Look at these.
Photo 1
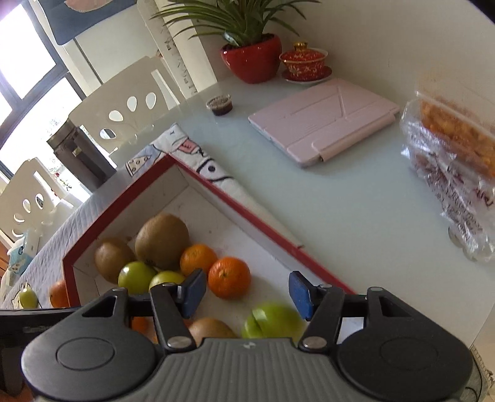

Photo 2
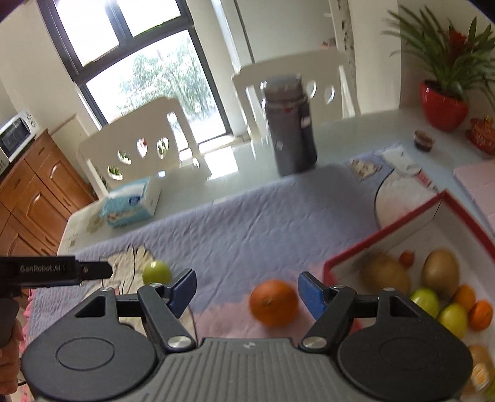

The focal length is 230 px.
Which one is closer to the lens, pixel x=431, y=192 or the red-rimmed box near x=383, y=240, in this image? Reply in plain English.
The red-rimmed box near x=383, y=240 is closer.
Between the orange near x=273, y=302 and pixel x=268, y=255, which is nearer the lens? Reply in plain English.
Should be the orange near x=273, y=302.
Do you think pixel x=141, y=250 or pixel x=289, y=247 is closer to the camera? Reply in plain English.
Pretty sure it's pixel x=289, y=247.
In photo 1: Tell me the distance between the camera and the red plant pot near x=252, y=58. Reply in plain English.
Estimated at 44.8 cm.
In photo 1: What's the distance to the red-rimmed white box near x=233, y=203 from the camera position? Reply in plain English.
Estimated at 20.5 cm.
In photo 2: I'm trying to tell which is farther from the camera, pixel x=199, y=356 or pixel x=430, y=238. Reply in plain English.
Probably pixel x=430, y=238.
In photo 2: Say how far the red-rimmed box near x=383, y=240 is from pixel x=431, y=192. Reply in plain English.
That's roughly 17.0 cm.
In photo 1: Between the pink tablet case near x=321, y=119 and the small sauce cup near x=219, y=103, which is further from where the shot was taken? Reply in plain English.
The small sauce cup lies farther out.
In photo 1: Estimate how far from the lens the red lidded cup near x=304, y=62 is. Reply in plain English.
The camera is 38.7 cm from the red lidded cup near x=304, y=62.
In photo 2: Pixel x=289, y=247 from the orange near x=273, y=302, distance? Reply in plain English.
Somewhere around 10.6 cm.
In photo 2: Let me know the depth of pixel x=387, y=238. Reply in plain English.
It's roughly 24.8 cm from the lens.
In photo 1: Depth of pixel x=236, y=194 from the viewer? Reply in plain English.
Roughly 29.4 cm.
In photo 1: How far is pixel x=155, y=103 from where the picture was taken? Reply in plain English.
I'd estimate 63.9 cm.
